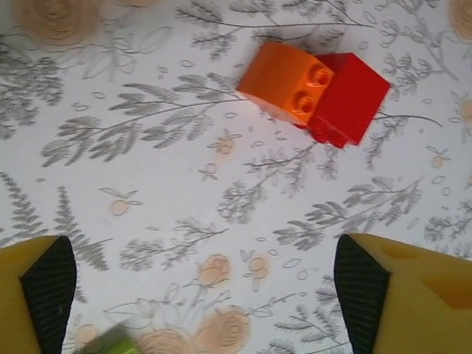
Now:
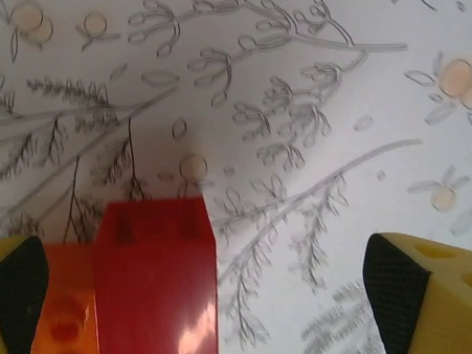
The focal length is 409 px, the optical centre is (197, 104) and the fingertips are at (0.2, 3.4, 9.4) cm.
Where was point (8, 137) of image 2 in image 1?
out of view
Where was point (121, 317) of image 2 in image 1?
[345, 90]
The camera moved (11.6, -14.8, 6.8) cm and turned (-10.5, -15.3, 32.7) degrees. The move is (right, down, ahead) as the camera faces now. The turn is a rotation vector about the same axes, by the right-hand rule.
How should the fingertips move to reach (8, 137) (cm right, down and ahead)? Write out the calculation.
Same point in image 1: out of view, so can't triangulate
Depth by eye ≈ 12.7 cm
Right of the camera = (x - centre x) * depth / focal length = (8 - 197) * 12.7 / 409 = -5.9 cm
Down from the camera = (y - centre y) * depth / focal length = (137 - 104) * 12.7 / 409 = 1.0 cm
From the fingertips = (right, down, depth) - fingertips = (-5.9, 1.0, 12.7) - (0.2, 3.4, 9.4) = (-6.1, -2.4, 3.3) cm
Between the fingers? no
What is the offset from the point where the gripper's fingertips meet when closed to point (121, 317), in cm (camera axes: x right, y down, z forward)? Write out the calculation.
Same point in image 1: (345, 90)
Lens distortion: small
Without the rotation = (345, 90) rotated by (10.5, 15.3, -32.7) degrees = (427, -118)
Shift in y = -118 - 317 = -435 px
Pixels from centre = -118 - 104 = -222 px
Depth = (focal length * move down - pixels from centre * move ahead) / shift = (409 * (-14.8) - (-222) * 6.8) / (-435) = (-6053.2 - (-1509.6)) / (-435) = -4543.6 / (-435) = 10.4 cm
Right of the camera = (x - centre x) * depth / focal length = (121 - 197) * 10.4 / 409 = -1.9 cm
Down from the camera = (y - centre y) * depth / focal length = (317 - 104) * 10.4 / 409 = 5.4 cm
From the fingertips = (right, down, depth) - fingertips = (-1.9, 5.4, 10.4) - (0.2, 3.4, 9.4) = (-2.1, 2.0, 1.0) cm
Between the fingers? no
